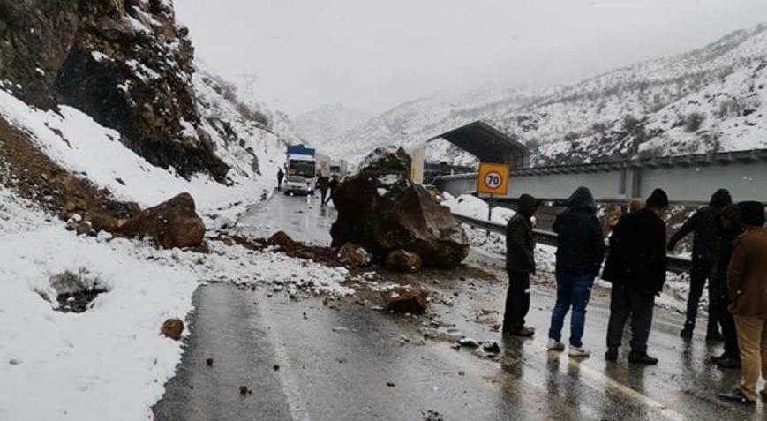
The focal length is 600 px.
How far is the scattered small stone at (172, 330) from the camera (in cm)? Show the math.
Opposite edges: (160, 329), (184, 329)
Actual size ≈ 25.7 cm
Size in pixels = 184 − 160 = 24 px
Depth = focal length × actual size ÷ size in pixels = 600 × 25.7 ÷ 24 = 642.5 cm
